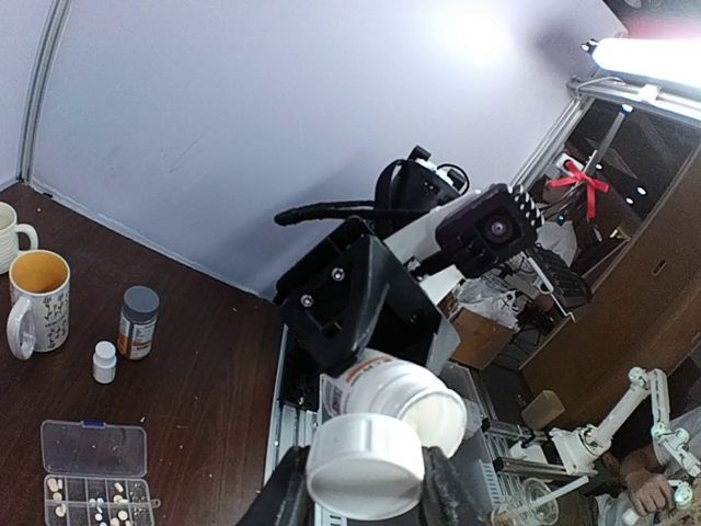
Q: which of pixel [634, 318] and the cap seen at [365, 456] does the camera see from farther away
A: Pixel [634, 318] is deeper.
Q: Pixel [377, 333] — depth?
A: Roughly 0.21 m.
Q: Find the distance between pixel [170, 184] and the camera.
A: It's roughly 0.68 m from the lens.
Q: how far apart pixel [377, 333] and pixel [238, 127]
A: approx 0.58 m
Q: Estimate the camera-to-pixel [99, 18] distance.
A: I'd say 0.48 m.
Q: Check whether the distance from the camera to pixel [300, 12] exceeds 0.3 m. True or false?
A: True
